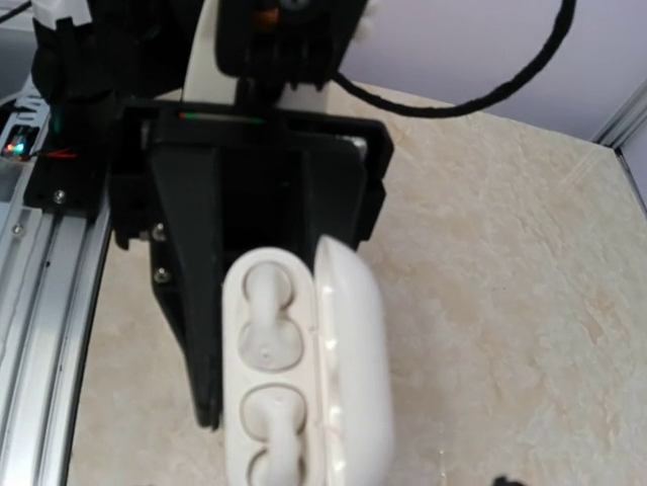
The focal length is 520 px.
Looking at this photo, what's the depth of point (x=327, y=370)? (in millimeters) about 118 mm
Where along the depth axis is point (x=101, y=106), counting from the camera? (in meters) about 0.421 m
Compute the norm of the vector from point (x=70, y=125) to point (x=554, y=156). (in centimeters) about 62.7 cm
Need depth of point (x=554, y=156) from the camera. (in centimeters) about 70.3 cm
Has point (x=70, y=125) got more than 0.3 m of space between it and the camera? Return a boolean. true
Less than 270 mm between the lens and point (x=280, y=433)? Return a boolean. true
